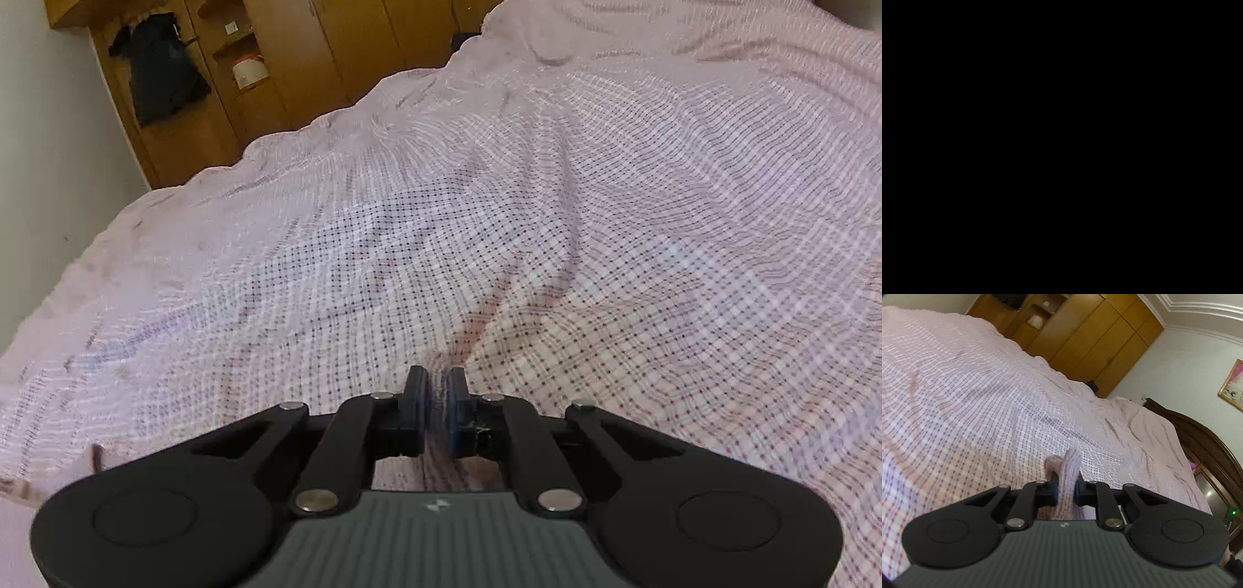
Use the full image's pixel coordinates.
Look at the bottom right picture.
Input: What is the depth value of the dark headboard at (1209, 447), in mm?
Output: It's roughly 1314mm from the lens.
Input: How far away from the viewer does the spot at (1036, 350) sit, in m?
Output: 2.744m, roughly.
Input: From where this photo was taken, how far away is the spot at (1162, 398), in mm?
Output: The depth is 2368mm.
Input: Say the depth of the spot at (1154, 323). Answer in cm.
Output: I'd say 276.3cm.
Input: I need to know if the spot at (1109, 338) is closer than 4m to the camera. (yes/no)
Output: Yes
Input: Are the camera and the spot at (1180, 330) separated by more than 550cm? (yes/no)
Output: No
